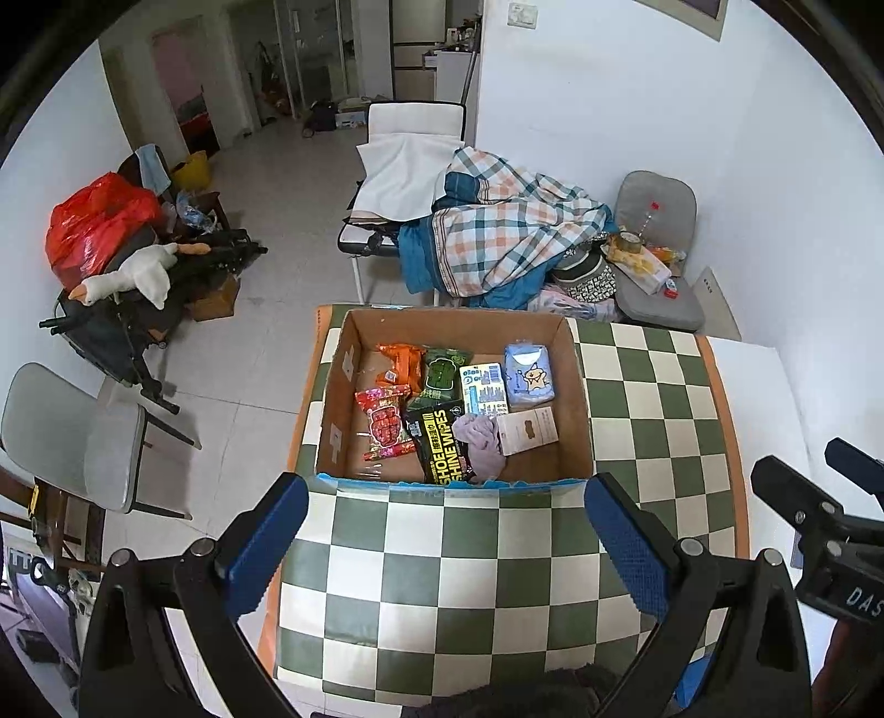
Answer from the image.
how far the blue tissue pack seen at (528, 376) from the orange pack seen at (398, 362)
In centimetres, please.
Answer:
~20.2cm.
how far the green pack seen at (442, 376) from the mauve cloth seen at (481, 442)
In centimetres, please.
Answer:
~12.3cm.
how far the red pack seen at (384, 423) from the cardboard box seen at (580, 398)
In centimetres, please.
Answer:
~27.5cm.
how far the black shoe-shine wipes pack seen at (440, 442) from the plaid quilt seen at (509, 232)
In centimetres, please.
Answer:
~80.4cm.
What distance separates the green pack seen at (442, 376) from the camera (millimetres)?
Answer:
~500mm.
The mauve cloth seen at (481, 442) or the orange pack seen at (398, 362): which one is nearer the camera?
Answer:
The mauve cloth.
